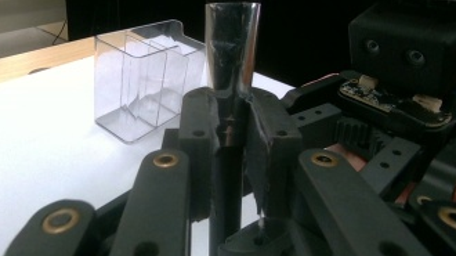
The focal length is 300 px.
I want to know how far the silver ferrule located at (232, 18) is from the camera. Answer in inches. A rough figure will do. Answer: about 3 in
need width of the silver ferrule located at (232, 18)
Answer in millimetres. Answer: about 12 mm
